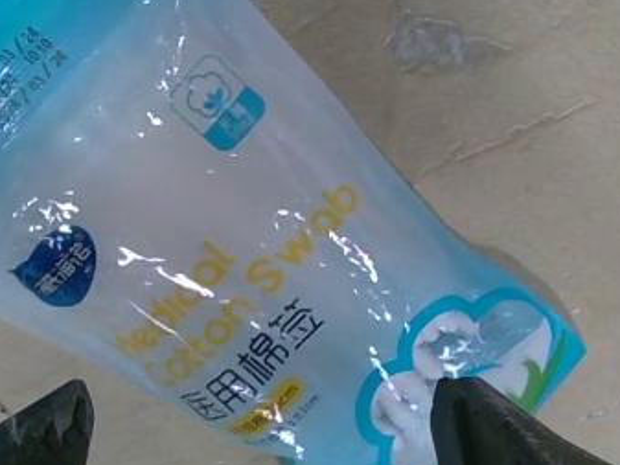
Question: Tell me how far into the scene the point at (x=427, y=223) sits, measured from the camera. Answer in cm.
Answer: The point at (x=427, y=223) sits about 18.9cm away.

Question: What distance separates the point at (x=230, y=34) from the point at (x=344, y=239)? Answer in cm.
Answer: 5.1cm

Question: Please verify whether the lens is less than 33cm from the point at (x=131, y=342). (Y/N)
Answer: Y.

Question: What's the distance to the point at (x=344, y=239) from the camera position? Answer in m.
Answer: Estimated at 0.178m.

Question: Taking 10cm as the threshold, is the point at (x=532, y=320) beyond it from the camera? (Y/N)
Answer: Y.

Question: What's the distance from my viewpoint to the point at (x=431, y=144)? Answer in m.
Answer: Depth: 0.186m.

